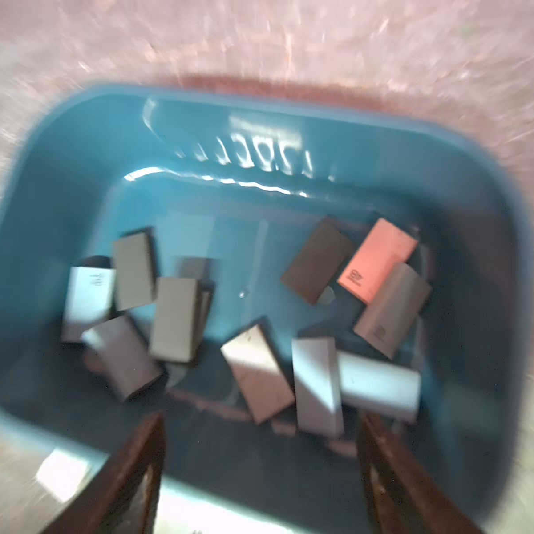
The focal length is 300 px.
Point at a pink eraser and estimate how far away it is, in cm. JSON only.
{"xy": [386, 249], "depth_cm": 17.5}
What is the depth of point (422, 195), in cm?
16.0
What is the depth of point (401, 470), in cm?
6.9
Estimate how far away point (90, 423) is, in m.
0.15
